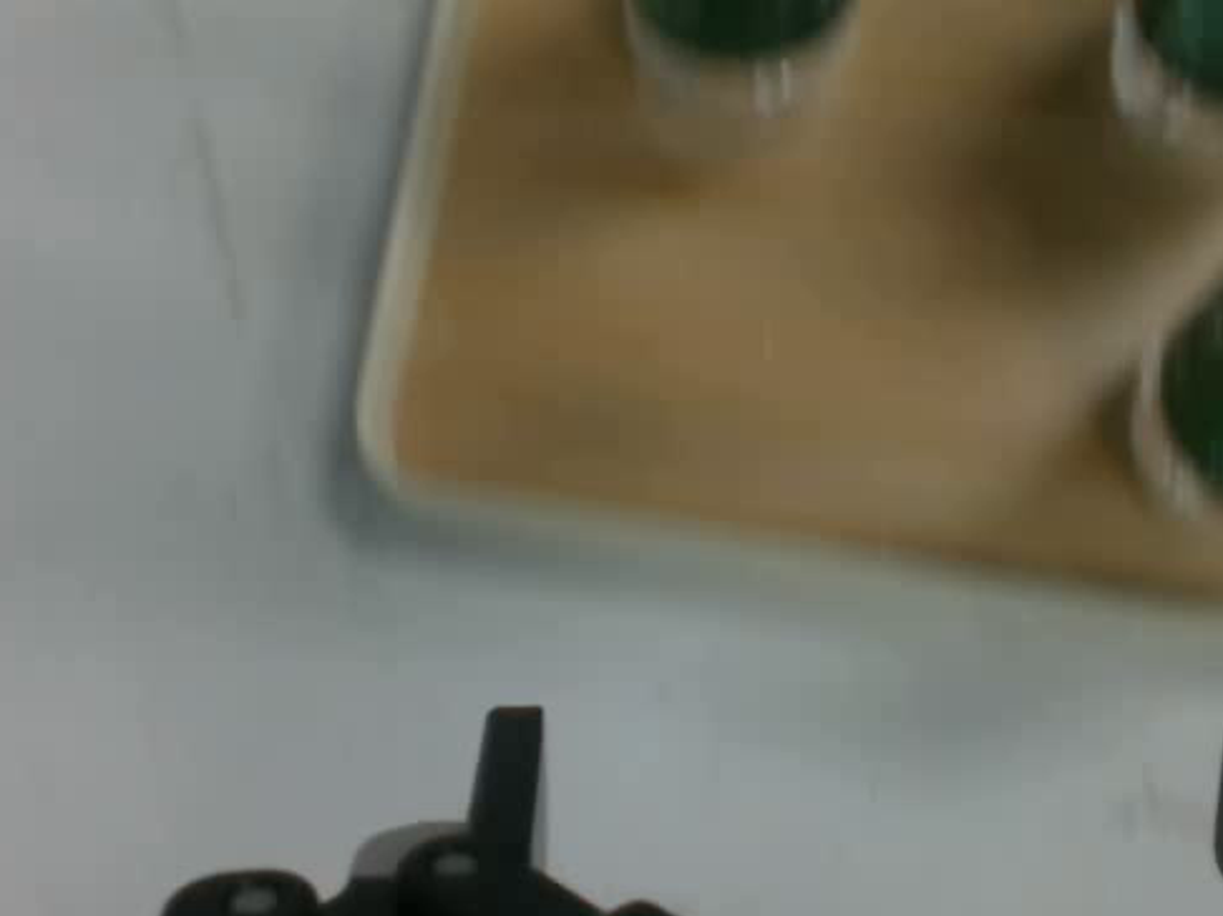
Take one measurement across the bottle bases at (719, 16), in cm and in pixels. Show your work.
Real size ≈ 5.2 cm
Edge pixels: (627, 16), (851, 16)
Size in pixels = 851 - 627 = 224 px
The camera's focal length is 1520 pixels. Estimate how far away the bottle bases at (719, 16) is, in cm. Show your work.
Depth = focal length × real size / size in pixels = 1520 × 5.2 / 224 = 35.3 cm
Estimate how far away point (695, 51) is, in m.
0.355
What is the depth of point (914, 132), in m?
0.399
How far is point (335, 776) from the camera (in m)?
0.357
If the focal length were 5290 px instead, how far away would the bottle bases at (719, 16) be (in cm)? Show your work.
Depth = focal length × real size / size in pixels = 5290 × 5.2 / 224 = 122.8 cm
